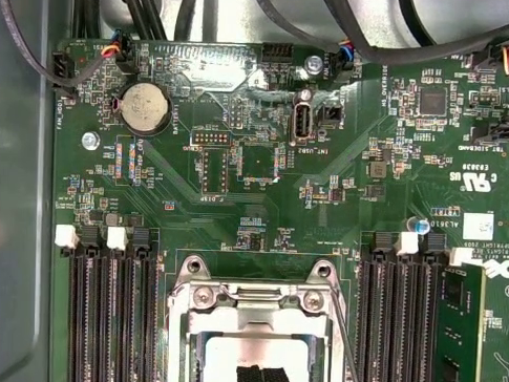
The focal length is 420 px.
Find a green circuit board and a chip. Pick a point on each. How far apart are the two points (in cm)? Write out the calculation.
Green circuit board: pixel (223, 188), depth ≈ 17.9 cm
Chip: pixel (432, 97), depth ≈ 17.7 cm
Gap across the image ≈ 9.8 cm
Depth gap = 17.9 - 17.7 = 0.2 cm
Straight-line distance = sqrt(gap across the image^2 + depth gap^2) = sqrt(9.8^2 + 0.2^2) = 9.8 cm
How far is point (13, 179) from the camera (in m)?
0.154
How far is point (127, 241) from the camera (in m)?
0.170
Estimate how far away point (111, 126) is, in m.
0.178
